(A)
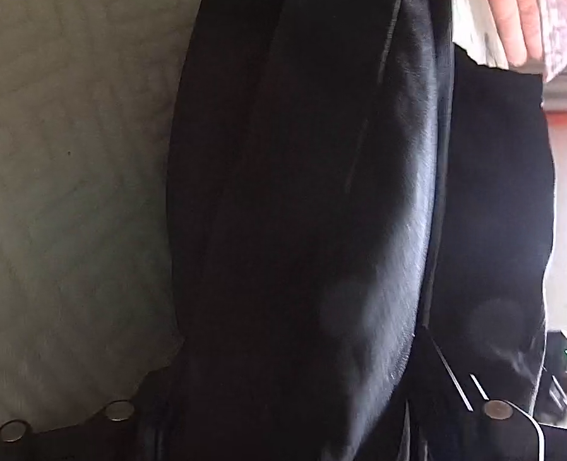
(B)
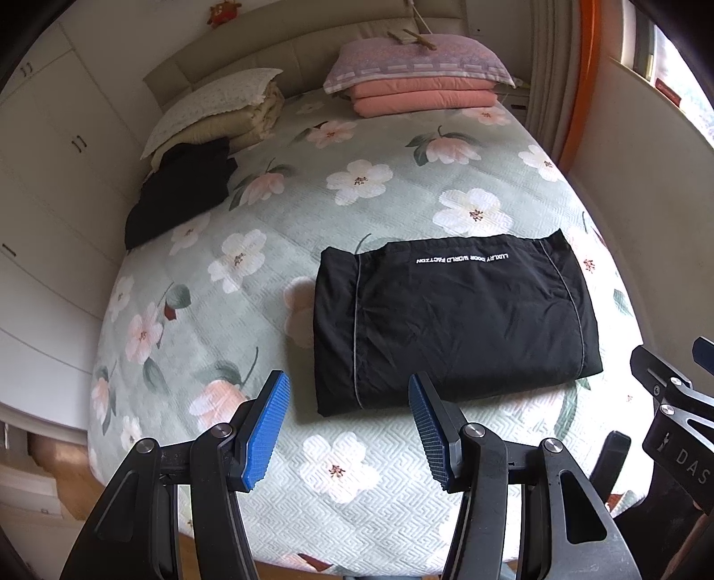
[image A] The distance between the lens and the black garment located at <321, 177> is 3.1 inches.
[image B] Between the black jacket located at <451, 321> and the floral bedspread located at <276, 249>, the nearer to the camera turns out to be the black jacket.
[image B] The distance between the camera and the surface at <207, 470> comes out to 2.5 inches.
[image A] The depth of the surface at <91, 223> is 3.7 inches.
